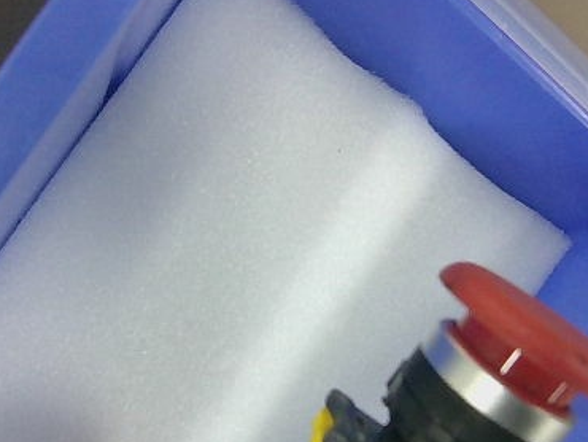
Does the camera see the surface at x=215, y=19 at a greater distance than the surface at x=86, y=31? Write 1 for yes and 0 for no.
1
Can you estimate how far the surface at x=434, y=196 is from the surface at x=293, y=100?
2.5 inches
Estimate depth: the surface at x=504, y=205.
11.2 inches
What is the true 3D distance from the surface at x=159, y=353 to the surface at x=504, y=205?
5.6 inches
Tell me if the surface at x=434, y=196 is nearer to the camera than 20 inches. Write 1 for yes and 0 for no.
1
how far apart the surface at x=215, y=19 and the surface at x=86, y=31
4.9 inches
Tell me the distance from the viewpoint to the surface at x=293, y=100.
10.2 inches
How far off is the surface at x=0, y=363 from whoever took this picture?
9.1 inches
